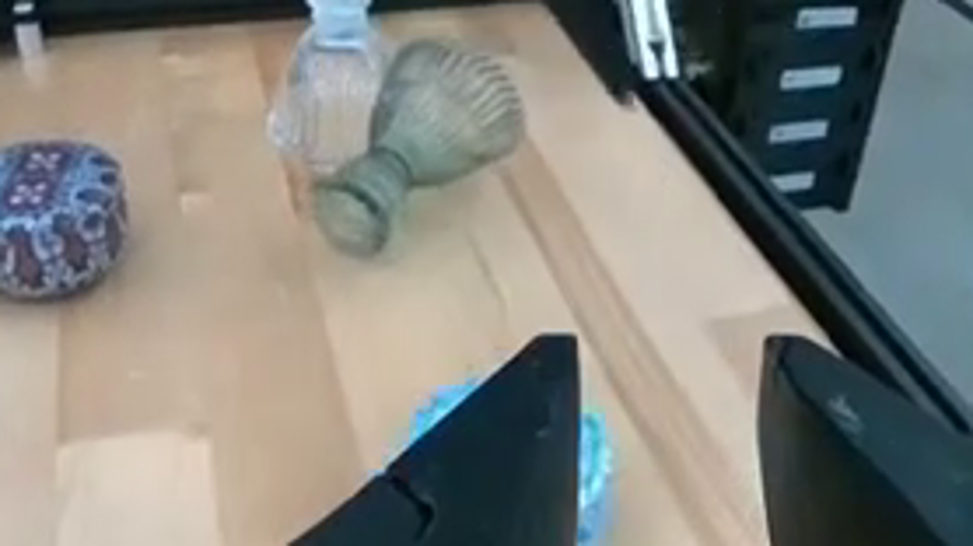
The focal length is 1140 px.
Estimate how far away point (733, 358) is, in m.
0.443
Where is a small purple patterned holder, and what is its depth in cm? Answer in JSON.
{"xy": [40, 211], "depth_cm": 41.4}
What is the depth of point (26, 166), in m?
0.437
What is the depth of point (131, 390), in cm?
40.0
